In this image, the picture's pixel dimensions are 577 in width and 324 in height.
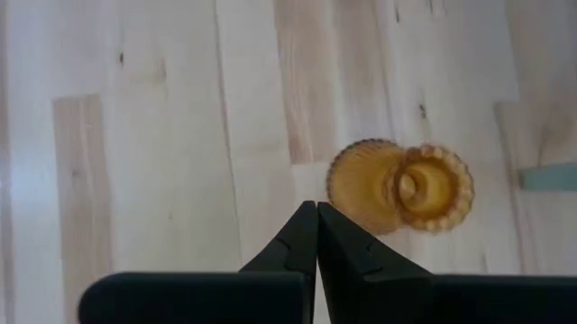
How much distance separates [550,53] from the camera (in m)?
0.216

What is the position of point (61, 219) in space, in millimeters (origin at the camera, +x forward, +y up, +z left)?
(212, -41, 167)

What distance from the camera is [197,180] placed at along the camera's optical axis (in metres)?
0.213

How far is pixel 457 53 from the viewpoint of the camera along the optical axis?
217 millimetres

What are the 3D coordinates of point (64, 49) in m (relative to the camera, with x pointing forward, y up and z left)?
(0.221, 0.087, 0.172)

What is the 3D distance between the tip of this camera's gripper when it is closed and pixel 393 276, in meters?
0.054

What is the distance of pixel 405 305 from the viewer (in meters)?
0.040

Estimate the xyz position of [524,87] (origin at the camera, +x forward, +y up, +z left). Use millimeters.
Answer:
(215, 56, -173)

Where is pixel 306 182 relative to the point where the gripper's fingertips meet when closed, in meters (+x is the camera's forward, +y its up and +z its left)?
(0.103, 0.005, -0.001)

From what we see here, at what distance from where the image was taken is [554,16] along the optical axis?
218mm

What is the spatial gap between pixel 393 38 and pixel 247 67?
11.2 centimetres

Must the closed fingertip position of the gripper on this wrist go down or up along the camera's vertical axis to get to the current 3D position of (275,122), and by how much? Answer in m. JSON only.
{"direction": "up", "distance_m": 0.048}

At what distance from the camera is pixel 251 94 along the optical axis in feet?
0.713

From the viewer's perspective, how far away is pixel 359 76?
217 millimetres

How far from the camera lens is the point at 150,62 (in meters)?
0.220

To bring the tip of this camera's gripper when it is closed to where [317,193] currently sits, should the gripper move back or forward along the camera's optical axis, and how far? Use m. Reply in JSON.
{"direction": "forward", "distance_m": 0.102}

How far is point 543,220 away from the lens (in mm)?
207

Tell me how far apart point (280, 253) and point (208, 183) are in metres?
0.157

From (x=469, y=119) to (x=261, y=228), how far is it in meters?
0.172

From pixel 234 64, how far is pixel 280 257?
18.6cm

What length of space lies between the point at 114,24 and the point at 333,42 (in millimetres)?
168

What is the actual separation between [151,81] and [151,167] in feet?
0.214
